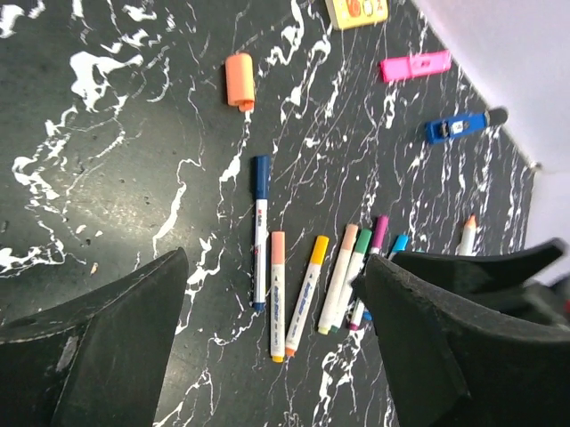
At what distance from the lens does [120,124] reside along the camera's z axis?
9.81 inches

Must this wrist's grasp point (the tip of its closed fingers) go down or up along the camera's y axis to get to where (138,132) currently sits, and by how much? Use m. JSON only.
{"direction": "up", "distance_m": 0.081}

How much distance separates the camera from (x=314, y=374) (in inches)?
14.37

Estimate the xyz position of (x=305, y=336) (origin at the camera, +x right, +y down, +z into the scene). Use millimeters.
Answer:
(28, 124, 357)

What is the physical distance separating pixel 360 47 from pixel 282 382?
0.384 meters

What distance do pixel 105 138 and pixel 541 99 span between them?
2.351 ft

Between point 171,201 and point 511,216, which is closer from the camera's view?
point 171,201

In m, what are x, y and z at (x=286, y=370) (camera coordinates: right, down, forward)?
(0.007, 0.152, 0.342)

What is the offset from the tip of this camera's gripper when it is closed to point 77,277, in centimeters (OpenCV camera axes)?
(-13.3, 2.3, 8.2)

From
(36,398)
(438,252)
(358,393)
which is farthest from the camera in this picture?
(438,252)

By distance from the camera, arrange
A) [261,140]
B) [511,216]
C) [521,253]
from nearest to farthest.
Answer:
[521,253], [261,140], [511,216]

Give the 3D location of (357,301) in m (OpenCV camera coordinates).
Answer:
(0.090, 0.098, 0.401)

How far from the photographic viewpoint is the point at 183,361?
277mm

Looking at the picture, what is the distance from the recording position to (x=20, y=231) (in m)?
0.213

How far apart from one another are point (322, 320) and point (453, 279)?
144mm

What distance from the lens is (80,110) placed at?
9.19 inches

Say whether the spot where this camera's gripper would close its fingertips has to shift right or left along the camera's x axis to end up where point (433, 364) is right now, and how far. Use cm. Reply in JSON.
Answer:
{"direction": "right", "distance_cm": 3.9}

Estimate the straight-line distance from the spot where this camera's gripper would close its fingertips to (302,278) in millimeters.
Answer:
213

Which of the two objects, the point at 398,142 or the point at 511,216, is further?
the point at 511,216

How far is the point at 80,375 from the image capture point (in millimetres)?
71

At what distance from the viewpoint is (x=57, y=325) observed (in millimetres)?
71

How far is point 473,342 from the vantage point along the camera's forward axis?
2.63 inches

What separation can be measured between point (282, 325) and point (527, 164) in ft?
2.419

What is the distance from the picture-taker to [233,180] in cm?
30.7

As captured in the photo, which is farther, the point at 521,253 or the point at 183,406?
the point at 183,406

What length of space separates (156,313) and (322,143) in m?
0.295

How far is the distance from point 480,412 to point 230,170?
262 mm
